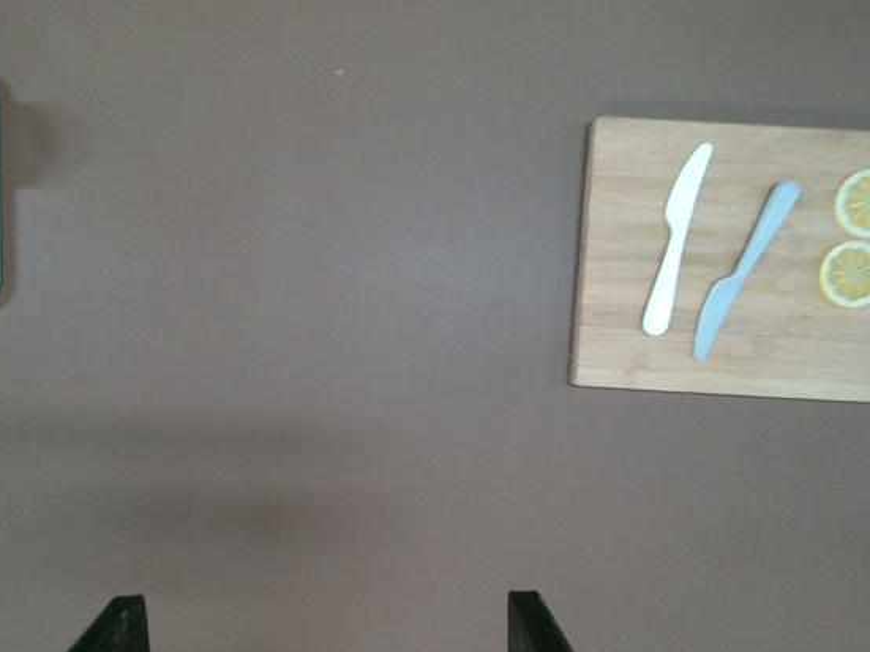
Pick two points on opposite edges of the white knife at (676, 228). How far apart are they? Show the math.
True size ≈ 16.8 cm
Edges: (650, 335), (696, 149)
Apparent size = √((696 − 650)² + (335 − 149)²) = 192 px
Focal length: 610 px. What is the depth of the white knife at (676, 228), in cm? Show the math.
Distance from the camera = focal length × true size / apparent size = 610 × 16.8 / 192 = 53.4 cm
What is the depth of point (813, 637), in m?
0.59
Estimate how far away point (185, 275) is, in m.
0.56
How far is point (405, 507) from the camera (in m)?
0.58
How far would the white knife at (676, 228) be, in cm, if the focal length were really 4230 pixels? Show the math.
Distance from the camera = focal length × true size / apparent size = 4230 × 16.8 / 192 = 370.1 cm
